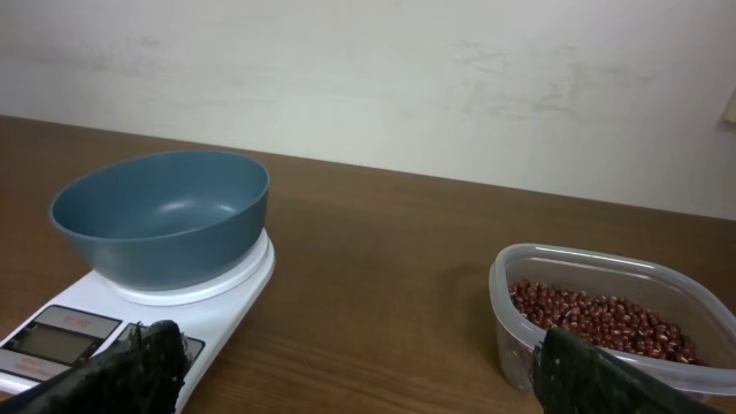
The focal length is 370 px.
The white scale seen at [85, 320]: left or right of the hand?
left

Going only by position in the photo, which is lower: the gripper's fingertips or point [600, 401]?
point [600, 401]

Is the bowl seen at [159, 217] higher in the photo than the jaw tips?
yes

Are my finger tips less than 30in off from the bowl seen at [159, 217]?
yes

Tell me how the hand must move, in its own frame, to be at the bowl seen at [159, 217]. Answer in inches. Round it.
8in left, 4in down, 11in forward

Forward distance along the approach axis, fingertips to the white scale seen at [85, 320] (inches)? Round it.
around 6in

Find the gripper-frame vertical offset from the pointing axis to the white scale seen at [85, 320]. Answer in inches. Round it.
5in down

